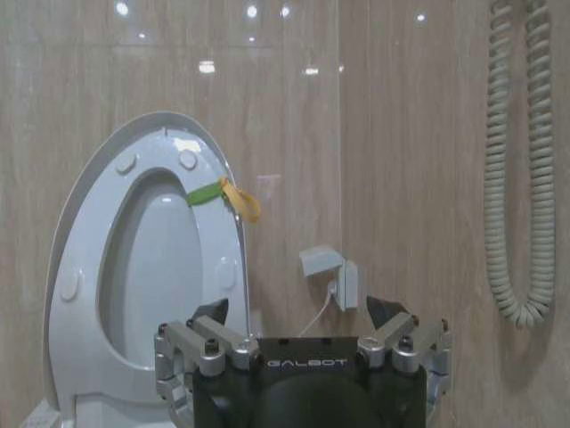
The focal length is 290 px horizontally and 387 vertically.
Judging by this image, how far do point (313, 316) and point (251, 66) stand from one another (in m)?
0.62

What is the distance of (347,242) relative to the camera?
33.63 inches

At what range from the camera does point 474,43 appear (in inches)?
13.53

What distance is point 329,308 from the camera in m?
0.90

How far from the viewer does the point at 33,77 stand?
0.82 metres

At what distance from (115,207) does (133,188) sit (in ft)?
0.15

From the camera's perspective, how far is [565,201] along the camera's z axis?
22.6 cm

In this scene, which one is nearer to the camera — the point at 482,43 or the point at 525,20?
the point at 525,20

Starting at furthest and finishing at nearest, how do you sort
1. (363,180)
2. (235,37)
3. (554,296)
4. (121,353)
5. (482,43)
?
(235,37) → (363,180) → (121,353) → (482,43) → (554,296)

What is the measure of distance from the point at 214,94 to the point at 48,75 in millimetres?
479

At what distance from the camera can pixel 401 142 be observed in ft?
1.71

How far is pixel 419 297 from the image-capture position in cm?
46.1

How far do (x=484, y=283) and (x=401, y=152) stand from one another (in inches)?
9.69

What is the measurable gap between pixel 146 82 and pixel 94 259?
19.00 inches

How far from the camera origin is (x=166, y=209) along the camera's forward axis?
0.63 meters

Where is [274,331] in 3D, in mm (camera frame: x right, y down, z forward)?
(-41, 274, 910)

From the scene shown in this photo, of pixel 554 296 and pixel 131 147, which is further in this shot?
pixel 131 147

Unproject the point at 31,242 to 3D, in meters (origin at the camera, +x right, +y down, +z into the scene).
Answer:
(-0.743, 0.058, 0.815)

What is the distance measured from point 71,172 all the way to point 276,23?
0.71 meters

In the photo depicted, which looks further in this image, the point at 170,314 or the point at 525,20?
the point at 170,314

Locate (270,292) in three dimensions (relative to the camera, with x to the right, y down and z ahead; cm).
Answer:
(-5.5, 17.9, 90.9)

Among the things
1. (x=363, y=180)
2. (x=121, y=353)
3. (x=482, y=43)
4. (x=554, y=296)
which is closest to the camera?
(x=554, y=296)

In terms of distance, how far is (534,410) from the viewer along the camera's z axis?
26.6 centimetres
